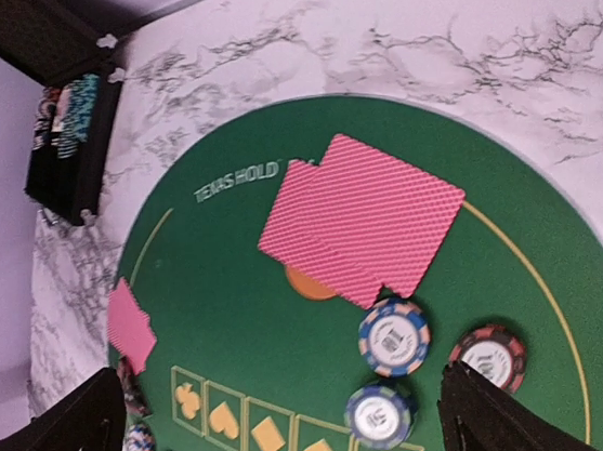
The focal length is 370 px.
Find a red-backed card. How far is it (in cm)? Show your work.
Pixel: (381, 212)
Endpoints: (350, 262), (402, 161)
Span in the image = sqrt((402 - 350)**2 + (262 - 161)**2) = 114 px
Physical span ~ 6.4 cm
Distance = focal length * physical span / span in the image = 370 * 6.4 / 114 = 20.8 cm
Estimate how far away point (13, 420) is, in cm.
63.4
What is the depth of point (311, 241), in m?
0.23
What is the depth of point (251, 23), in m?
0.29
